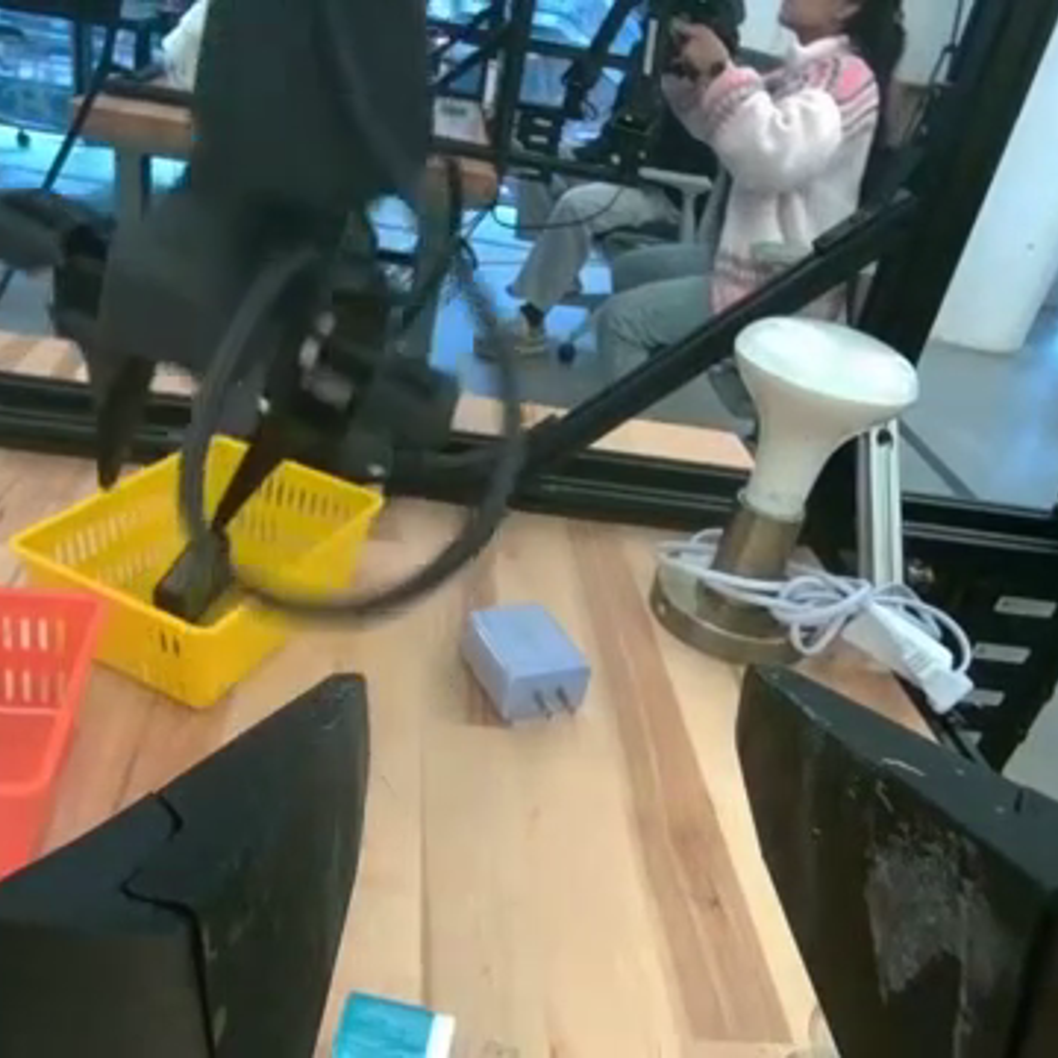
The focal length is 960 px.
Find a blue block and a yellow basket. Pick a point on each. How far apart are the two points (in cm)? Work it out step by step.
Blue block: pixel (521, 656), depth ≈ 45.9 cm
Yellow basket: pixel (104, 548), depth ≈ 46.9 cm
Offset in the image plane ≈ 21.2 cm
Depth offset = 46.9 - 45.9 = 1.0 cm
Total distance = √(offset in the image plane² + depth offset²) = √(21.2² + 1.0²) = 21.2 cm
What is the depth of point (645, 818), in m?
0.419
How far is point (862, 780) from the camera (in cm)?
7.9
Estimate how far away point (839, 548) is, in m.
0.612
